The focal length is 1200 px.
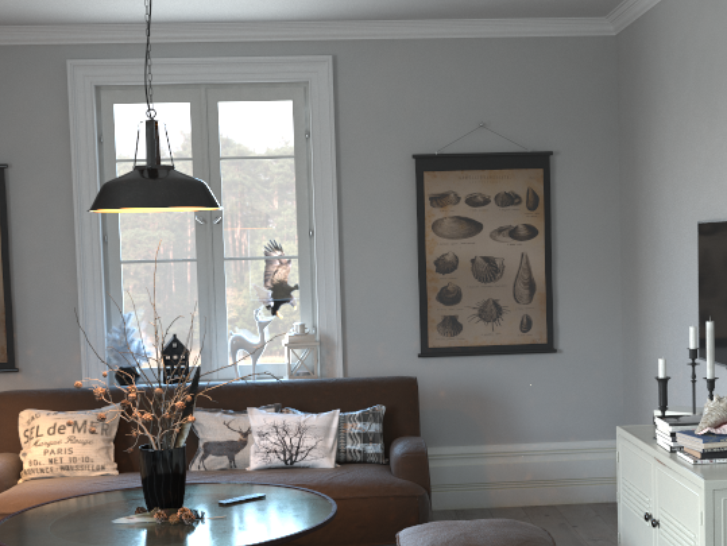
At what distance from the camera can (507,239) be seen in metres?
6.70

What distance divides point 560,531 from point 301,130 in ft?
8.58

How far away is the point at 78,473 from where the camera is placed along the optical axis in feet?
19.2

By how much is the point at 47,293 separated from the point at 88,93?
1.11 m

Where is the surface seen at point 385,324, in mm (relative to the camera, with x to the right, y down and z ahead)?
(123, 290, 6735)

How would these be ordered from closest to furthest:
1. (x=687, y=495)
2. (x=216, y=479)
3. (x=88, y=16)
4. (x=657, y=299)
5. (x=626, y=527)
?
(x=687, y=495)
(x=626, y=527)
(x=216, y=479)
(x=657, y=299)
(x=88, y=16)

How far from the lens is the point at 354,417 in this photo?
19.5ft

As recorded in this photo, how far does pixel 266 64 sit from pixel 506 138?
54.8 inches

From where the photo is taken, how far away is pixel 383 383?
242 inches

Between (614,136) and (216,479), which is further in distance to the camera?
(614,136)

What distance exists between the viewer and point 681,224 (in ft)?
18.2

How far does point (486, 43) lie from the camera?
22.0 ft

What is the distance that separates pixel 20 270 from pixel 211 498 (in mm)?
2345

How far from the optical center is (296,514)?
4564mm

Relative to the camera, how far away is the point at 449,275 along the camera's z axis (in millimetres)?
6697

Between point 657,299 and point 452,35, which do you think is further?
point 452,35

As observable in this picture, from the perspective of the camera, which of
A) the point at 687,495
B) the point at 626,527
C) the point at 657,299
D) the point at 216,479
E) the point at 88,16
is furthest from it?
the point at 88,16

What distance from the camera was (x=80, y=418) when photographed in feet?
19.5

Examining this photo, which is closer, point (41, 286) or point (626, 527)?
point (626, 527)

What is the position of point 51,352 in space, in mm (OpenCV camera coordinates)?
(-1717, 443, 6699)

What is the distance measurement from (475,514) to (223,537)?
2.62m

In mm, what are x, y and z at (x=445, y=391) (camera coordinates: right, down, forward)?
(468, 674, 6751)

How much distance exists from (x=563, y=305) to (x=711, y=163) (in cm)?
184
